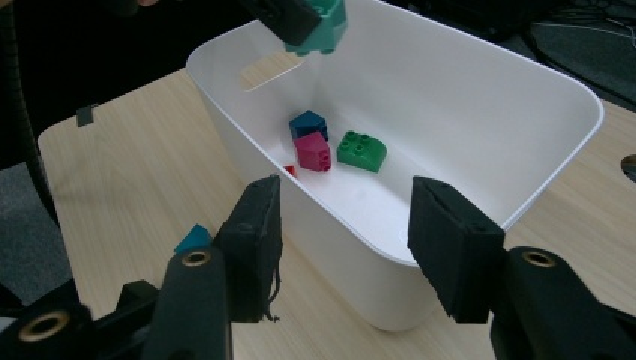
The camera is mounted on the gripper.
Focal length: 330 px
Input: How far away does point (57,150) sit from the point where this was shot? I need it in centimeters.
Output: Roughly 42.7cm.
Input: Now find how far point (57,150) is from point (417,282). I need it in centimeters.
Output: Roughly 48.3cm.
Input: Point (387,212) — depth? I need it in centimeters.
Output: Roughly 32.3cm.
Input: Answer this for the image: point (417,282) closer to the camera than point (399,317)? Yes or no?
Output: Yes.
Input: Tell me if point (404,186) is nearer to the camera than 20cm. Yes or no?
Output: No.
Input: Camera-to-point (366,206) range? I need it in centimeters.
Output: Roughly 32.9cm.
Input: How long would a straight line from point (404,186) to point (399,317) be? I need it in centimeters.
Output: Roughly 15.8cm.
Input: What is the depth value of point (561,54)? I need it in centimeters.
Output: Roughly 151.4cm.
